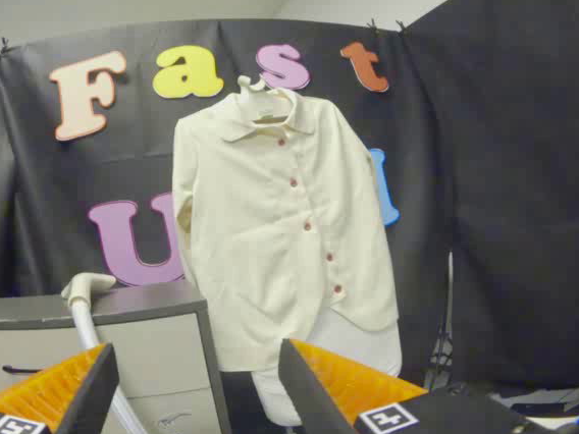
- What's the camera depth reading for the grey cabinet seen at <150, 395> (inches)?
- 16.4 inches
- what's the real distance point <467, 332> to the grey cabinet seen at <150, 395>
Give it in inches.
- 53.2 inches
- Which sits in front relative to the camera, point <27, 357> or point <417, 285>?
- Point <27, 357>
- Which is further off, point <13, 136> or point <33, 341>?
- Point <13, 136>
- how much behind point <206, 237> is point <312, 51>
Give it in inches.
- 24.3 inches
